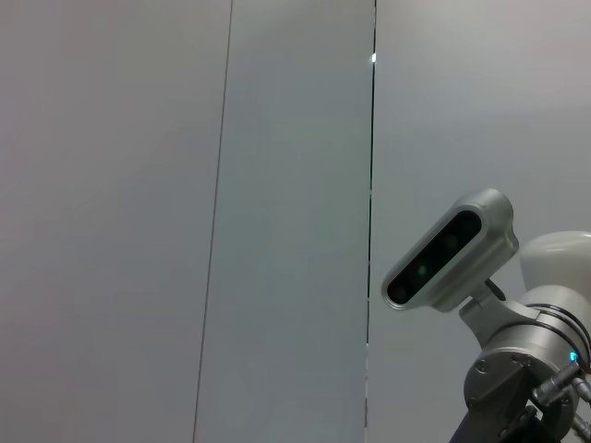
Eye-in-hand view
I'd like the distance from the camera to the grey panelled wall at (186,221). No need to be exact.

62cm.

Pixel (337,275) is less than 50cm from camera, true? (Y/N)

N

Check which of pixel (174,356) and pixel (44,147) is farther from the camera.

Farther: pixel (174,356)

